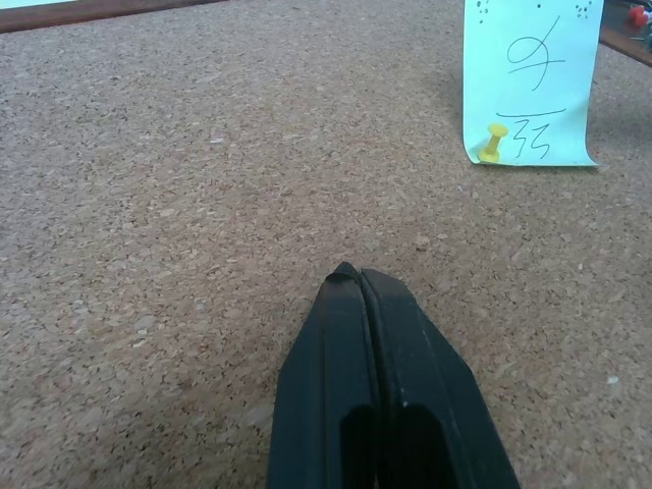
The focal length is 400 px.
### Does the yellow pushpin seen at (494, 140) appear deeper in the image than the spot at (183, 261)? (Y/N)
Y

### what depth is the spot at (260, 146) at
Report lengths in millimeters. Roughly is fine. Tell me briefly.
Around 139 mm.

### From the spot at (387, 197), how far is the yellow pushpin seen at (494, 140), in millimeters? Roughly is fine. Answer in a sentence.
The distance is about 50 mm.

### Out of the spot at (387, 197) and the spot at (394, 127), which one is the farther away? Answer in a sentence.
The spot at (394, 127) is deeper.

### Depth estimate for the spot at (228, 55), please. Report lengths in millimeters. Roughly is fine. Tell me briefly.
Estimated at 175 mm.

